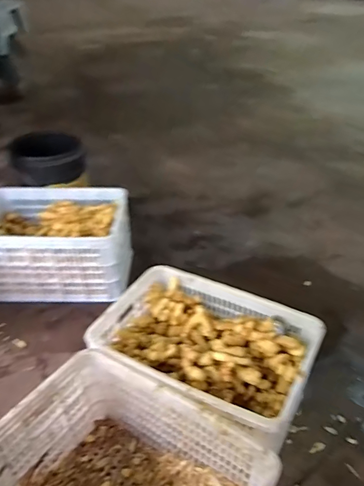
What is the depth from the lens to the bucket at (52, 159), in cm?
167.5
